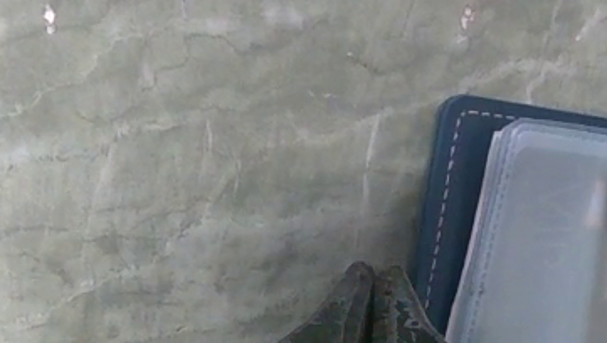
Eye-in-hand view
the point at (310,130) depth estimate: 14 centimeters
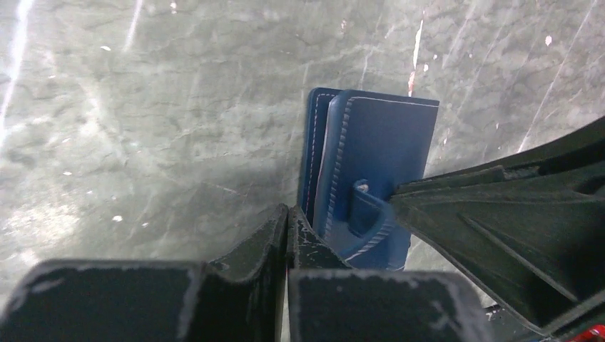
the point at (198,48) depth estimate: 13 centimeters
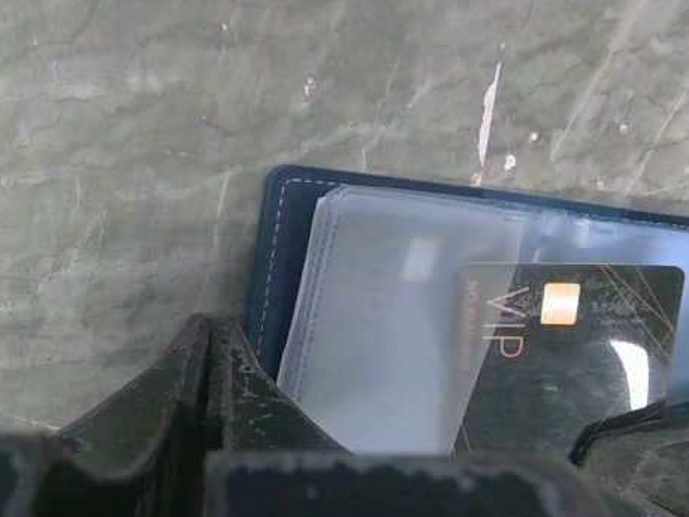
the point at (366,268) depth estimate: 15 centimeters
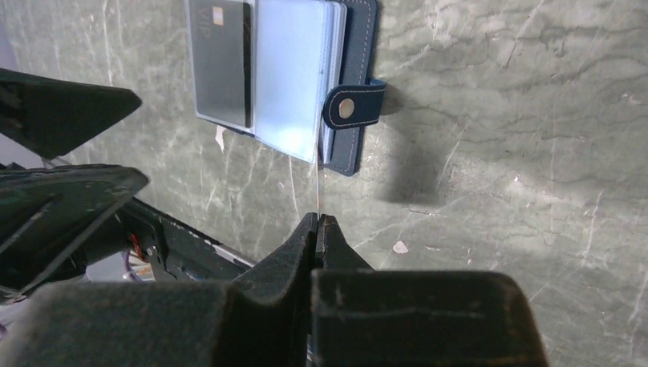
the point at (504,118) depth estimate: 16 centimeters
